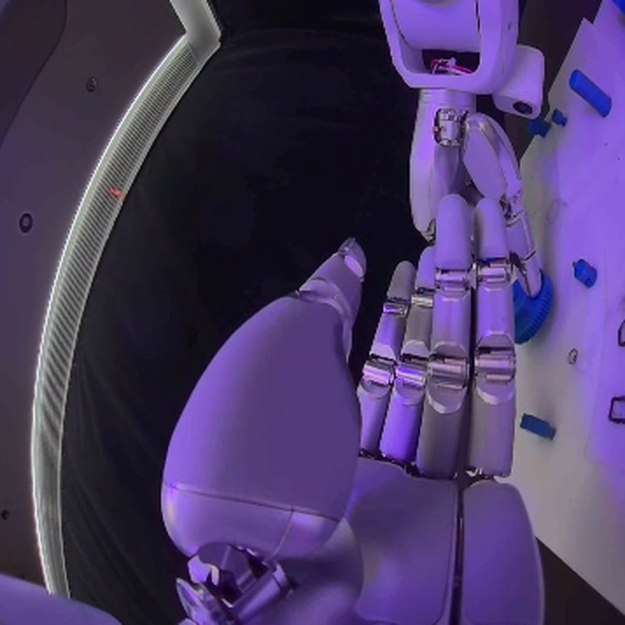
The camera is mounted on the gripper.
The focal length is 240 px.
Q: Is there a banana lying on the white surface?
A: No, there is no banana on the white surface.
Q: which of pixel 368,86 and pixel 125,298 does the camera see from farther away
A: Pixel 125,298.
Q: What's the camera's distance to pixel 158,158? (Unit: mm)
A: 1044 millimeters.
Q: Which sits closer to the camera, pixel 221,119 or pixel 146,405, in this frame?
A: Pixel 146,405.
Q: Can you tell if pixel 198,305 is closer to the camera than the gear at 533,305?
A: No.
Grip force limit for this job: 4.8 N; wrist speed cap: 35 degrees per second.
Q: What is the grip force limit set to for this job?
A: 4.8 N
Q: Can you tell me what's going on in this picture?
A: A pale robotic hand with jointed fingers, tinted purple by the light, is in front of another robotic hand that is by a ridged blue round part, with more small blue pieces scattered on a white surface to the right.
